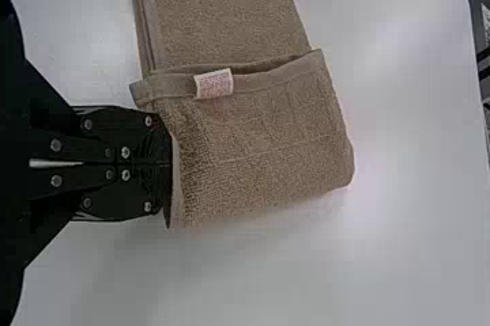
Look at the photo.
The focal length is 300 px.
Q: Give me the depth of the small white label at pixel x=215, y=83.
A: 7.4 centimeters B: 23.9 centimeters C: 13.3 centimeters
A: B
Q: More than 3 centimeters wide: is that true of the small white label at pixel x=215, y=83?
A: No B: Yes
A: A
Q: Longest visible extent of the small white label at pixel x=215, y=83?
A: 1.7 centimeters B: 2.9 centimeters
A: B
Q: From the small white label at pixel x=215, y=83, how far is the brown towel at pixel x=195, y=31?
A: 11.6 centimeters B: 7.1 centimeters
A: B
